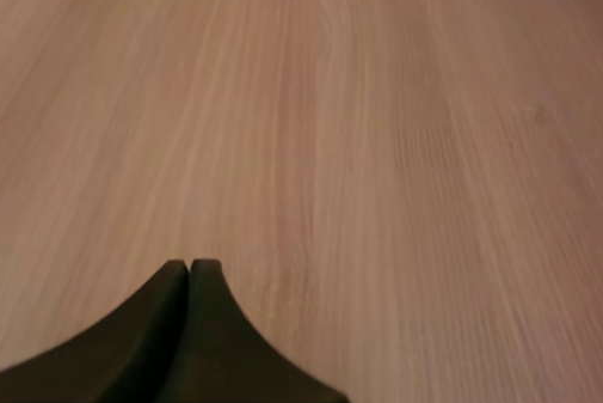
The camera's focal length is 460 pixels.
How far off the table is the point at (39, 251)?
0.0 cm
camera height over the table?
20.3 cm
